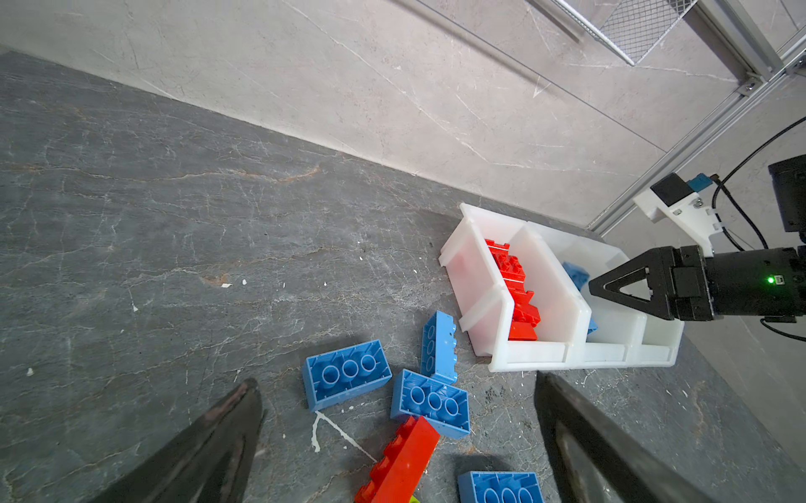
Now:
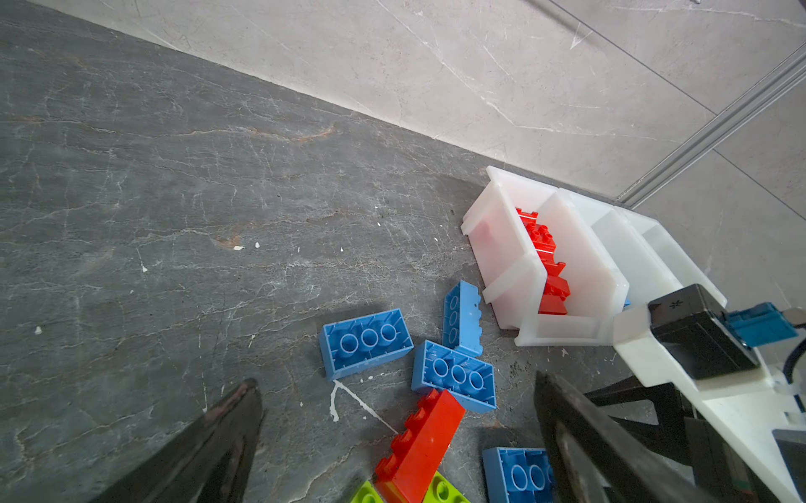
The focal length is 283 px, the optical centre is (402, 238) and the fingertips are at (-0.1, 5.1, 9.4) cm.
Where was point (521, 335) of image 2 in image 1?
[493, 361]
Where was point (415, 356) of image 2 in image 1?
[394, 385]
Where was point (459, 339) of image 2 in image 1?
[435, 367]
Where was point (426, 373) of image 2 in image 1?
[404, 401]
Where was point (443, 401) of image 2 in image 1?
[419, 427]
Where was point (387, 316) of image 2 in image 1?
[367, 347]
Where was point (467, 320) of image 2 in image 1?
[443, 348]
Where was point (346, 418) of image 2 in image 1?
[327, 449]
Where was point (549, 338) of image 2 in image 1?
[521, 363]
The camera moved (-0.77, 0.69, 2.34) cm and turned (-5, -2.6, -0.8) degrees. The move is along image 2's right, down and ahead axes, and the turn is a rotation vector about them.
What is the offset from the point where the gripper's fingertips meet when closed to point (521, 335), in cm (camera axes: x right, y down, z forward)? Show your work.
In image 1: (493, 361)
Lens distortion: small
Without the rotation = (493, 361) rotated by (5, 2.6, 0.8) degrees = (503, 336)
Parallax in x = 503 - 521 = -18 px
Pixels from centre = 503 - 402 = 101 px
Depth = (focal length * move right - pixels from centre * move ahead) / parallax = (283 * (-0.77) - 101 * 2.34) / (-18) = (-217.91 - 236.34) / (-18) = -454.25 / (-18) = 25.2 cm
Right of the camera ~ 10.6 cm
Down from the camera ~ 8.1 cm
From the fingertips = (right, down, depth) - fingertips = (10.6, 8.1, 25.2) - (-0.1, 5.1, 9.4) = (10.7, 3.0, 15.8) cm
Would the fingertips close on that exact spot? no
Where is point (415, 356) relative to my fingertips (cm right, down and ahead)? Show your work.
In image 1: (394, 385)
Lens distortion: small
Without the rotation = (394, 385) rotated by (5, 2.6, 0.8) degrees = (405, 355)
Parallax in x = 405 - 415 = -10 px
Pixels from centre = 405 - 402 = 3 px
Depth = (focal length * move right - pixels from centre * move ahead) / parallax = (283 * (-0.77) - 3 * 2.34) / (-10) = (-217.91 - 7.02) / (-10) = -224.93 / (-10) = 22.5 cm
Right of the camera ~ 1.0 cm
Down from the camera ~ 8.8 cm
From the fingertips = (right, down, depth) - fingertips = (1.0, 8.8, 22.5) - (-0.1, 5.1, 9.4) = (1.1, 3.7, 13.1) cm
Would the fingertips close on that exact spot? no
